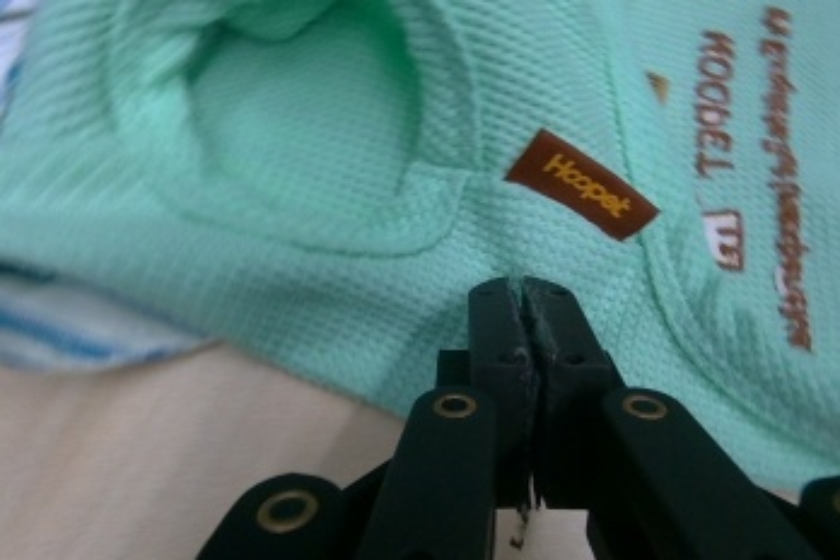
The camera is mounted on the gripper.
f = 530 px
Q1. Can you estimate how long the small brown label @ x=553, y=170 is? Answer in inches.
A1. Around 1.2 inches long.

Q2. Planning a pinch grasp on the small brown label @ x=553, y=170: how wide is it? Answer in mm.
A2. 10 millimetres or so.

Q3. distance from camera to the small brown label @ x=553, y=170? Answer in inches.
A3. 4.4 inches or so.

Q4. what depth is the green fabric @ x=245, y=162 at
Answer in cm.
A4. It's 10.4 centimetres away.

